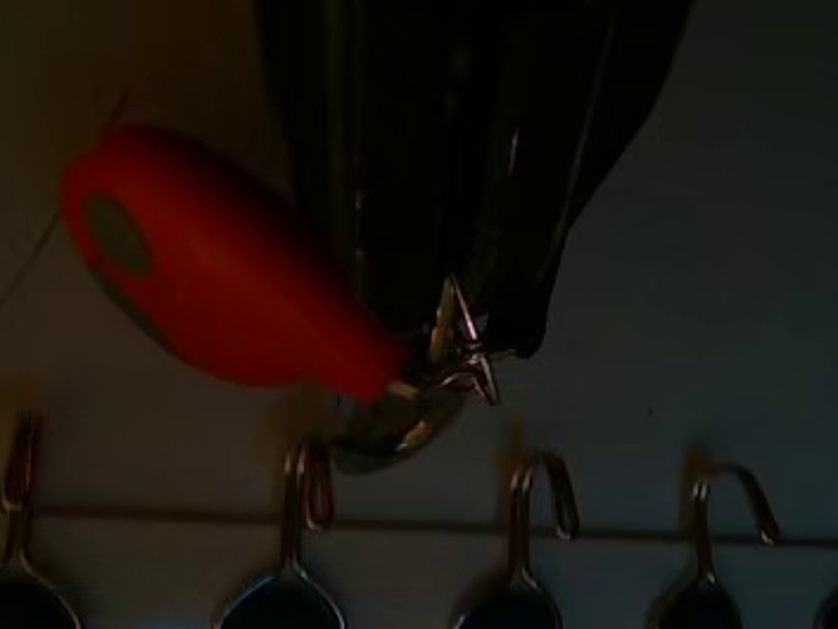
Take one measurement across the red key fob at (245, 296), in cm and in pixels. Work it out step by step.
Real size: about 3.7 cm
Opposite edges: (97, 148), (344, 395)
Size in pixels = sqrt((344 - 97)^2 + (395 - 148)^2) = 349 px
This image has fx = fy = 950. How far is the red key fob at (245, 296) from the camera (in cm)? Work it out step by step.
Depth = focal length * real size / size in pixels = 950 * 3.7 / 349 = 10.1 cm
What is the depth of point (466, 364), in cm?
9.6
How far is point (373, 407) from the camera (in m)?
0.120
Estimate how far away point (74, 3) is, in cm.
12.4
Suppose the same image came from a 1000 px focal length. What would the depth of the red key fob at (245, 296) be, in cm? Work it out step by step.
Depth = focal length * real size / size in pixels = 1000 * 3.7 / 349 = 10.6 cm
